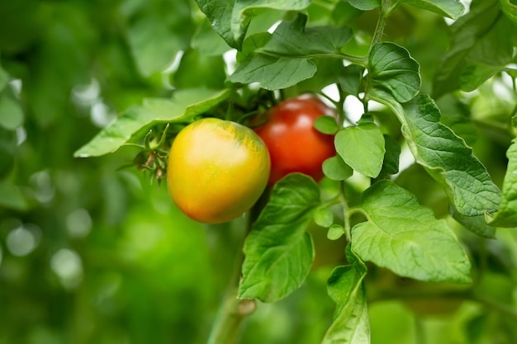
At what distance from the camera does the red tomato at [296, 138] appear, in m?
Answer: 0.614 meters
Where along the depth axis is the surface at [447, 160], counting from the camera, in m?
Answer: 0.535 meters
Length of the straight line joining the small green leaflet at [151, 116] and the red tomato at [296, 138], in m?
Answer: 0.098 meters
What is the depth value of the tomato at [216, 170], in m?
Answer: 0.573 meters
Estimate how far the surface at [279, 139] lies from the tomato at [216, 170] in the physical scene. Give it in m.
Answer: 0.066 meters
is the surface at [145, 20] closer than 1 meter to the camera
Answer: yes
